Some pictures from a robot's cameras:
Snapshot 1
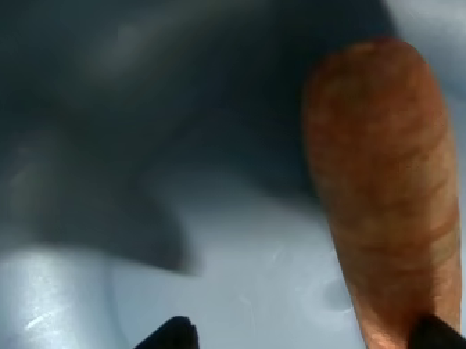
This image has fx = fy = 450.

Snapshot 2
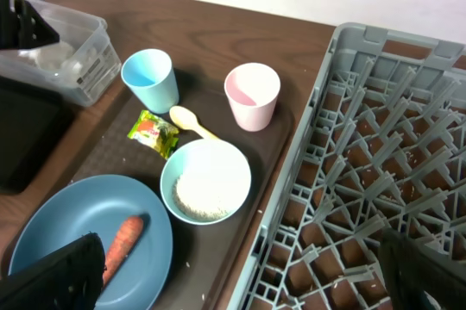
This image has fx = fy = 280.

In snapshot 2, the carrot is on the left.
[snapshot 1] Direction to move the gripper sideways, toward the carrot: right.
